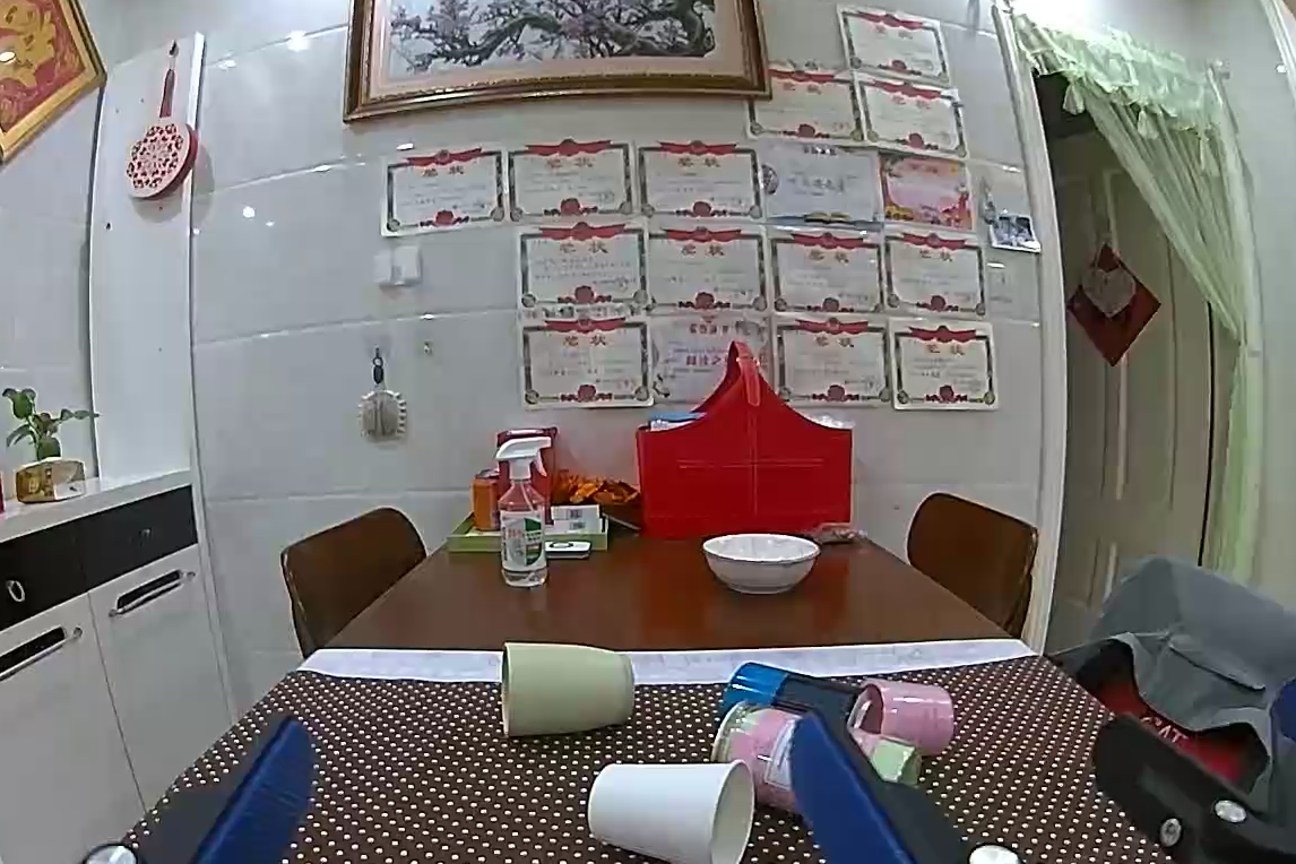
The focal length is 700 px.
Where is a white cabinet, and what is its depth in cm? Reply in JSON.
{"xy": [33, 637], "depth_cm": 102.1}
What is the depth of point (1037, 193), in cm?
123.3
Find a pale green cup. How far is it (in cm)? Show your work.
Pixel: (566, 689)
Opposite edges: (501, 690), (633, 690)
Size in the image = 633 − 501 = 132 px
True size ≈ 11.1 cm
Depth = focal length × true size / size in the image = 700 × 11.1 / 132 = 58.9 cm
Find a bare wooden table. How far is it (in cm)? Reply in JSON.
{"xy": [655, 594], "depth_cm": 97.3}
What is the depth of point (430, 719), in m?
0.616
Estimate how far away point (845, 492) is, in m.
1.275
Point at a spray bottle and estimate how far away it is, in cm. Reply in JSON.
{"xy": [523, 524], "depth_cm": 101.9}
